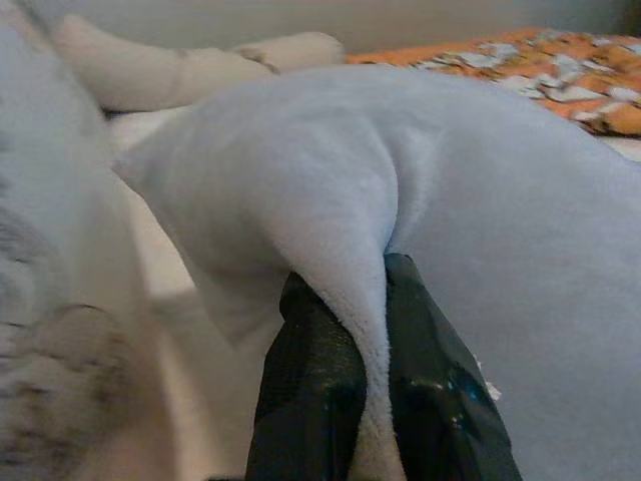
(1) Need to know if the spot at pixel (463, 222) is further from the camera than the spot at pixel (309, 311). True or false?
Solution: true
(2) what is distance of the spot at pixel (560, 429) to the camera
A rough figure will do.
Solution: 3 in
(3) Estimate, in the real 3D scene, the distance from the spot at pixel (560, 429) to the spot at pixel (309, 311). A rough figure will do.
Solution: 2 in
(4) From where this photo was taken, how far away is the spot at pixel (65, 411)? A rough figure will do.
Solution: 7 in
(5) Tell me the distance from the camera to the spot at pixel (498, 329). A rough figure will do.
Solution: 4 in
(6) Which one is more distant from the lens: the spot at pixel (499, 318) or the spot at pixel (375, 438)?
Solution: the spot at pixel (499, 318)
